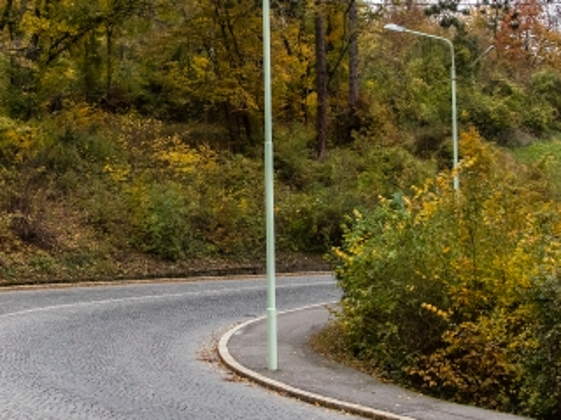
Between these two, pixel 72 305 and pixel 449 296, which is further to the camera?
pixel 72 305

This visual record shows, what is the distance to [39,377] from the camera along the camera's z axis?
558 inches

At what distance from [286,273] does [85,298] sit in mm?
12880

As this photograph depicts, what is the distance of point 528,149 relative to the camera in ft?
184

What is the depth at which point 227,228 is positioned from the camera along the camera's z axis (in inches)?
1509

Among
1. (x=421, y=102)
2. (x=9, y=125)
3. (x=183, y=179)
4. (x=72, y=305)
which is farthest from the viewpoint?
(x=421, y=102)

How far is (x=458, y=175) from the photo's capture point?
17125 millimetres

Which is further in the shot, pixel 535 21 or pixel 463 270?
pixel 535 21

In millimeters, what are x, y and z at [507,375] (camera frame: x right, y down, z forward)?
(2995, 2206, 14142)

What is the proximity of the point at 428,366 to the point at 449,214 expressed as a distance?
2413 mm

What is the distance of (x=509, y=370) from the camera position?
45.8 ft

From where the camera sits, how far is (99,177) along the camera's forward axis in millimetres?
37608

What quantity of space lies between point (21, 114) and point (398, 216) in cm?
2317

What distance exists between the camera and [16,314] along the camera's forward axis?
74.0 feet

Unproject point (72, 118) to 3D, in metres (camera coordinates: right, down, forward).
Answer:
(-8.06, -3.57, 39.18)

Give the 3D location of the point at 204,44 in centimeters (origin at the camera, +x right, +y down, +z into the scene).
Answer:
(-325, -701, 4321)

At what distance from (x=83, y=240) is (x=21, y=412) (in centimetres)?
2260

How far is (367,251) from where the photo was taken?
17.6 metres

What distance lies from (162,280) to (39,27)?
33.4 ft

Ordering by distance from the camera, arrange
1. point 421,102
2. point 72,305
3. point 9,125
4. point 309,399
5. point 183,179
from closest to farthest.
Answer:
point 309,399 < point 72,305 < point 9,125 < point 183,179 < point 421,102

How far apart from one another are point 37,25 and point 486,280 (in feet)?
80.8

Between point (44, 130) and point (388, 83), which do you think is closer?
point (44, 130)

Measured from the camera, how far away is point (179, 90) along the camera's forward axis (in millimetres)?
43170
